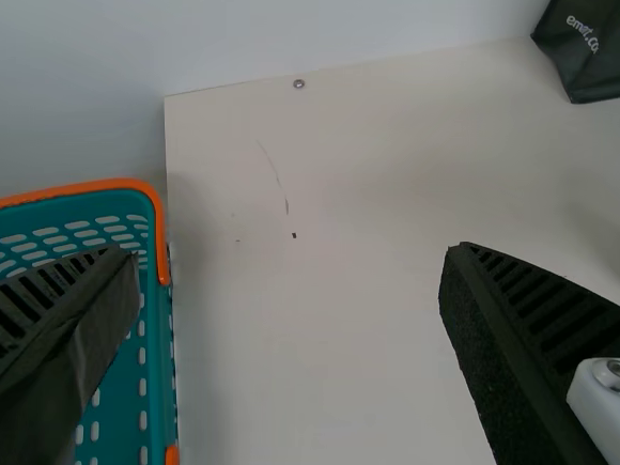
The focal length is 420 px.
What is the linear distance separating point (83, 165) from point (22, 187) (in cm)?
10.2

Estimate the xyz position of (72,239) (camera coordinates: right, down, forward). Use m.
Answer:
(-0.266, 0.008, 0.470)

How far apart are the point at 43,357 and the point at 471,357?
0.286ft

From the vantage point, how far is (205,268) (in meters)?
0.420

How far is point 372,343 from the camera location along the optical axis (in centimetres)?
38.1

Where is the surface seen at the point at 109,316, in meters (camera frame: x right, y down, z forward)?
(-0.047, 0.020, 0.099)

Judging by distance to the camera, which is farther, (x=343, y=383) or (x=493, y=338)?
(x=343, y=383)

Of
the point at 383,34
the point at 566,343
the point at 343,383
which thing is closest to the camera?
the point at 566,343

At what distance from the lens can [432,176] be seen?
0.450 metres

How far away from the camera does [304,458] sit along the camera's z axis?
346 millimetres

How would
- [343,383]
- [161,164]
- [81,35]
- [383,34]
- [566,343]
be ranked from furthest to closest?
1. [161,164]
2. [383,34]
3. [81,35]
4. [343,383]
5. [566,343]

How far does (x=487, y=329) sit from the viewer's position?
8.4 cm

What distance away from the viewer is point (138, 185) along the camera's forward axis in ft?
1.319

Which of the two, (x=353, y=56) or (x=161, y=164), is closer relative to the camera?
(x=353, y=56)

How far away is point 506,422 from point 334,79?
494mm

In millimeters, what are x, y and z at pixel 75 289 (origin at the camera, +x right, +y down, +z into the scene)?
(-52, 13, 94)

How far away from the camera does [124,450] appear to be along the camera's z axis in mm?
480

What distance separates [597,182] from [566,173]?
3.2 cm

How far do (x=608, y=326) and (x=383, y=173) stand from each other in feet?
1.274

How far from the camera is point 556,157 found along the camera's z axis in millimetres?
452

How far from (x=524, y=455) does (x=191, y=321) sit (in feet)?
1.190

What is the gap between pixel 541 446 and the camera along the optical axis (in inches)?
2.57

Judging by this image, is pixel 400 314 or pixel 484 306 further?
pixel 400 314
